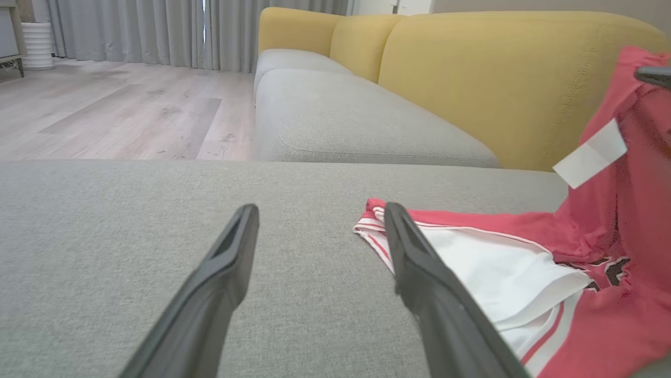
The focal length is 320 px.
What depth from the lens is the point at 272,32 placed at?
2568mm

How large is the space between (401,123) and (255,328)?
0.668m

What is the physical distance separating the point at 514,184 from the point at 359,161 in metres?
0.288

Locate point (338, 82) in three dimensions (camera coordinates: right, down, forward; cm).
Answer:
(1.1, -42.1, 124.4)

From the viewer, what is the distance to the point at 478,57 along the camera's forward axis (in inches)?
36.41

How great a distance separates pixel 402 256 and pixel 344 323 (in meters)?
0.146

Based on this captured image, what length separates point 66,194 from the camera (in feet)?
0.981

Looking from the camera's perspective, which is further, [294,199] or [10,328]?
[294,199]

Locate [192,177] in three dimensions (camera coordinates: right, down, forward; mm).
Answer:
(-169, -14, 366)

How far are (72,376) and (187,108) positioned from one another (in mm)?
2047

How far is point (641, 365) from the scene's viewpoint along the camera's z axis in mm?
218

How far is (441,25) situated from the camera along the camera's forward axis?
116.0 centimetres

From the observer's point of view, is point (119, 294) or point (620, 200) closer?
point (119, 294)

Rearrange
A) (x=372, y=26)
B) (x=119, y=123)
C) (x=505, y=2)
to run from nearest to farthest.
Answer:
(x=505, y=2) → (x=119, y=123) → (x=372, y=26)

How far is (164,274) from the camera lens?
8.73 inches

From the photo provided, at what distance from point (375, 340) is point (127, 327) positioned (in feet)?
0.508

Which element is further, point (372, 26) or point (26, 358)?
point (372, 26)

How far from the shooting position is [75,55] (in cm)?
302.1

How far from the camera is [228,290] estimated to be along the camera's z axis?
7.8cm

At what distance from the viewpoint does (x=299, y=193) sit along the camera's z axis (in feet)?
1.161

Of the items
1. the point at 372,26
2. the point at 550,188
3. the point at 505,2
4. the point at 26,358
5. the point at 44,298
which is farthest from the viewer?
the point at 372,26

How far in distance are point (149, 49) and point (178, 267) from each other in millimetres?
3783

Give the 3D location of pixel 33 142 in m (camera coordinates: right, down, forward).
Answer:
(-1.264, -0.197, 1.216)
